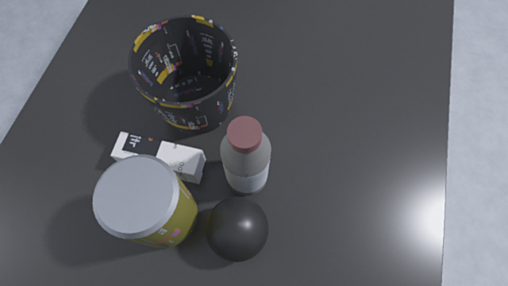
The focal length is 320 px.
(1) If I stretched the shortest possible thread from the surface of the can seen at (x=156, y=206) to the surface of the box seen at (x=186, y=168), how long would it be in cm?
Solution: 0.8 cm
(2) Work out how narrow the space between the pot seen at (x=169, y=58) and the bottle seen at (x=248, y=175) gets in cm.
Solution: 3.9 cm
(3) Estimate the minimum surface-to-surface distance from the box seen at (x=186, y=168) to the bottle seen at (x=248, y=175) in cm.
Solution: 2.9 cm
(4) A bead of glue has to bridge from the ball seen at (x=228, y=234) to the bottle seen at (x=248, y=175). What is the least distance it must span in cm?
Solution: 1.0 cm
